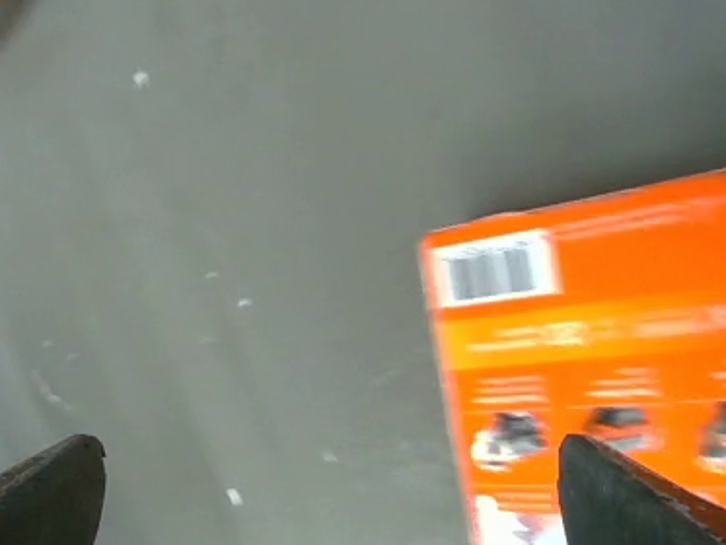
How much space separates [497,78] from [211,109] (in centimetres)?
12.3

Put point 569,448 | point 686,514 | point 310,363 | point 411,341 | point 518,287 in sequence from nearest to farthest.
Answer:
point 686,514 → point 569,448 → point 518,287 → point 411,341 → point 310,363

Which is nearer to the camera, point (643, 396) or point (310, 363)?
point (643, 396)

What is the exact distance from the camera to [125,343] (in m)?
0.36

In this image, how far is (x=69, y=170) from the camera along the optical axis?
367 millimetres

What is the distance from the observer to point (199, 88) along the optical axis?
31.2 cm

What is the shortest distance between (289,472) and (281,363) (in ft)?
0.15

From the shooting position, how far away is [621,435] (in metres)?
0.20

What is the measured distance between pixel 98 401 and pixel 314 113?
0.642 ft

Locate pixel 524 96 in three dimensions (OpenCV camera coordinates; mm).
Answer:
(49, -53, 237)

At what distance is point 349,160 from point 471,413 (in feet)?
0.33

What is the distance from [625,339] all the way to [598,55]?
0.269ft

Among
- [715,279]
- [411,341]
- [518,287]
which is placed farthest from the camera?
[411,341]

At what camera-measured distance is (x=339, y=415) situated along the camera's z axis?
11.50 inches

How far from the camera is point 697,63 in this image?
8.22 inches

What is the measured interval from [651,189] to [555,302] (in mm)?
38

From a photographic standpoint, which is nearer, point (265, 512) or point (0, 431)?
point (265, 512)

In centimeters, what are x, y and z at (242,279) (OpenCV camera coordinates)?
(-4.9, 0.3, 31.2)

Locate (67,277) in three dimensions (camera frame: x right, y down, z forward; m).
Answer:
(-0.148, 0.003, 0.380)

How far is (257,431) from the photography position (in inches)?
12.55

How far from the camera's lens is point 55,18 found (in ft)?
1.17

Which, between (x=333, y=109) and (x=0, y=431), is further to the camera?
(x=0, y=431)

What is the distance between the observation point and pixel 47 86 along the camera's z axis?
1.206 feet
